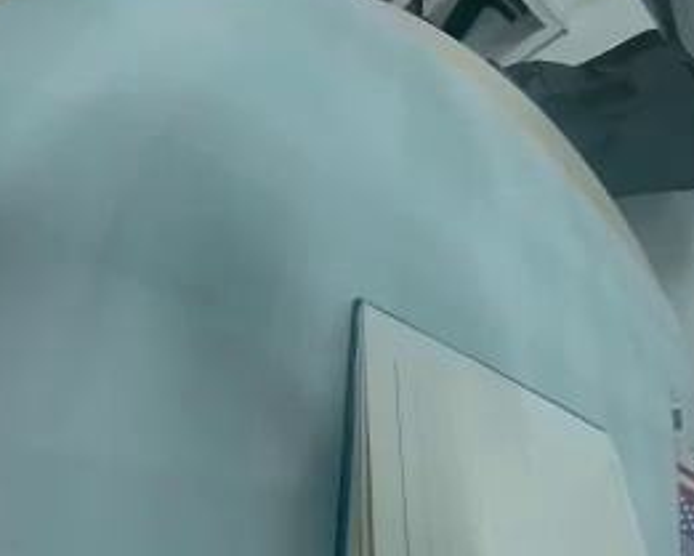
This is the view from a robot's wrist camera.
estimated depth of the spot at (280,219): 15 centimetres
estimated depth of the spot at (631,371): 31 centimetres
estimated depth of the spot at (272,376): 12 centimetres
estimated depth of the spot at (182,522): 9 centimetres
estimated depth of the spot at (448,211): 22 centimetres
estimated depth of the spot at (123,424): 9 centimetres
